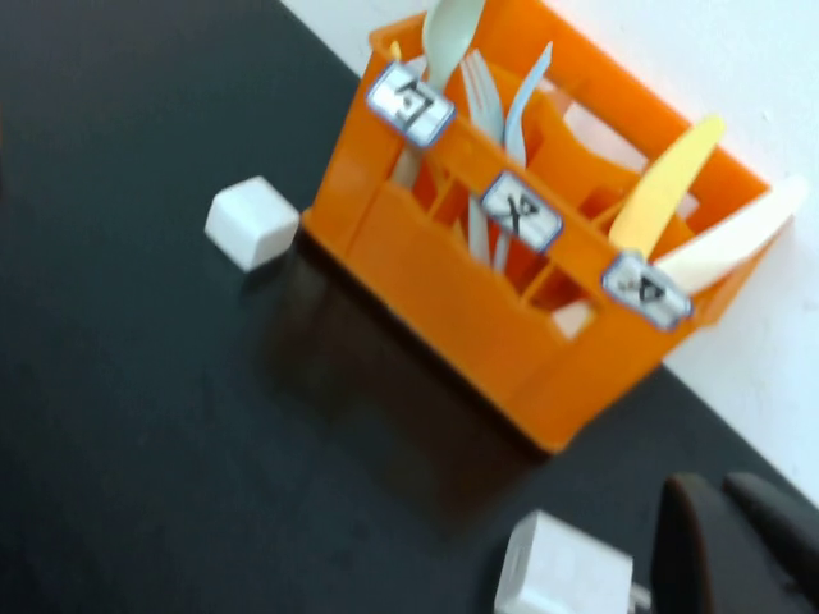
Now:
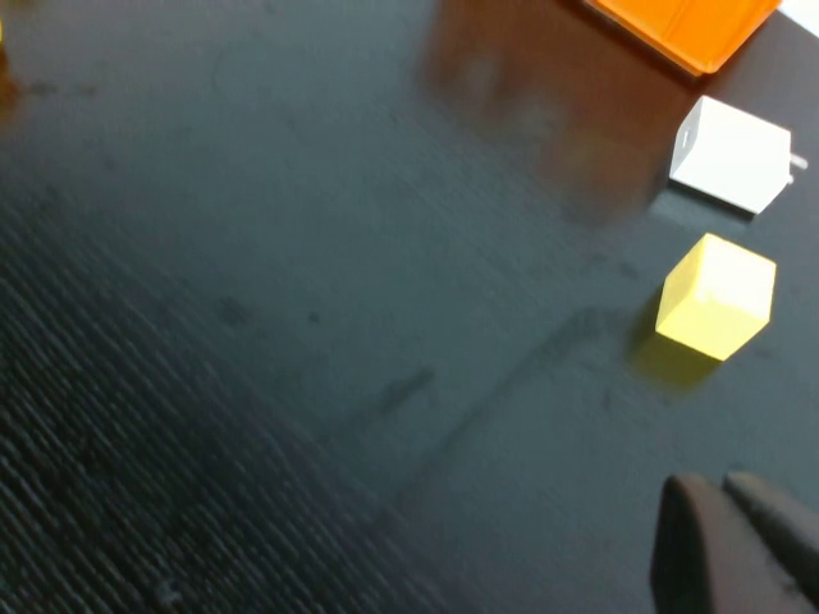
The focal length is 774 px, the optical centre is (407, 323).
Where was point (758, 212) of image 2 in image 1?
out of view
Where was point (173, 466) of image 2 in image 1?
out of view
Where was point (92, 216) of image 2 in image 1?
out of view
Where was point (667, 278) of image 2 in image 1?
out of view
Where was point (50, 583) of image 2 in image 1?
out of view
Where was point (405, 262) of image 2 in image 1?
out of view
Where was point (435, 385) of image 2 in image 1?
out of view
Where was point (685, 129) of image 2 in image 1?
[516, 546]
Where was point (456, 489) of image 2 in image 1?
out of view
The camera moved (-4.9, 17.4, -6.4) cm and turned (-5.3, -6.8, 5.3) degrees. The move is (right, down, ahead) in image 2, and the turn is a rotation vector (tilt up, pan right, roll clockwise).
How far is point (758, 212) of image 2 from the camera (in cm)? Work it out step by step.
In image 1: out of view, so can't triangulate
Depth ≈ 42.6 cm
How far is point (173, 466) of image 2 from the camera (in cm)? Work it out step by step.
In image 1: out of view, so can't triangulate
Depth ≈ 28.1 cm
